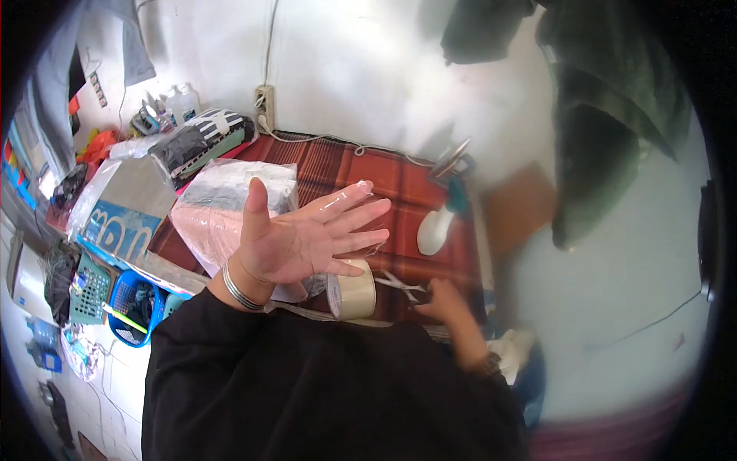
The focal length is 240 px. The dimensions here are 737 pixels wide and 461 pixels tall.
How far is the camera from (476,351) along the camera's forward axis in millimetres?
343

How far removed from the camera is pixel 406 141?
0.820 meters

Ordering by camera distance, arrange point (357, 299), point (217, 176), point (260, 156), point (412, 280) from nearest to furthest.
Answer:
point (357, 299) → point (217, 176) → point (412, 280) → point (260, 156)

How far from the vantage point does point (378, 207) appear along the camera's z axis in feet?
0.755

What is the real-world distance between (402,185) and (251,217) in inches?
25.94

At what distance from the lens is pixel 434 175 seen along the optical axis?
0.781 meters

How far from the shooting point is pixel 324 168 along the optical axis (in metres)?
0.758

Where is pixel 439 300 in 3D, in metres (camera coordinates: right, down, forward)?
(0.169, 0.121, 0.446)

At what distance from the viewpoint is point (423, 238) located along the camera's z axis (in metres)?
0.621

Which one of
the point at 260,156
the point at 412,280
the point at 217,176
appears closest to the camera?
the point at 217,176

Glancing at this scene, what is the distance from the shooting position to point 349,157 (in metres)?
0.793

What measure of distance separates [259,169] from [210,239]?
146 millimetres

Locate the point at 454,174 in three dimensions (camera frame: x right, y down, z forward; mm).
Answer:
(366, -243, 791)

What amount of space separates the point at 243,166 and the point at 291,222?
23.2 cm

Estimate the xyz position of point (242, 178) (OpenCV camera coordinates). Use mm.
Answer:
(-177, -98, 334)

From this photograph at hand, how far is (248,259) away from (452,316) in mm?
368

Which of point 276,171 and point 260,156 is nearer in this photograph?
point 276,171

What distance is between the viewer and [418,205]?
738 millimetres

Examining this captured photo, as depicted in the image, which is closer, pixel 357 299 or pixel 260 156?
pixel 357 299

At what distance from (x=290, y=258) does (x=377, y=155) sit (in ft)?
2.235

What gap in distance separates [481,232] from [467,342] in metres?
0.481

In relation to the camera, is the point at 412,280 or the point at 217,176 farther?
the point at 412,280

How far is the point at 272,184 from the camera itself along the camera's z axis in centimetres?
32.5
